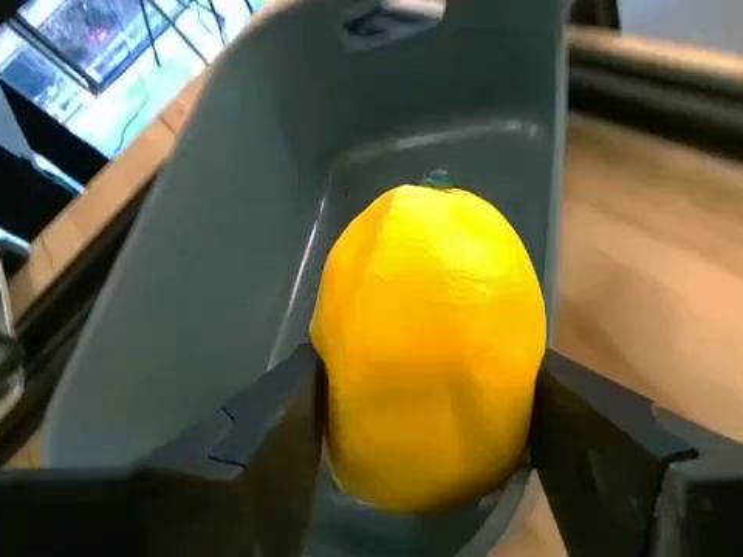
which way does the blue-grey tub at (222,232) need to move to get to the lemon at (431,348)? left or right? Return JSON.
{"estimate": "right"}

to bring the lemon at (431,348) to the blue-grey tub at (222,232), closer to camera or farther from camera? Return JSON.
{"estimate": "farther"}

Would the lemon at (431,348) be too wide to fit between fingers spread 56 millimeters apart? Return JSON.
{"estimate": false}

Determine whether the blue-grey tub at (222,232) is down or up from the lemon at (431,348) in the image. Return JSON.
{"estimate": "up"}

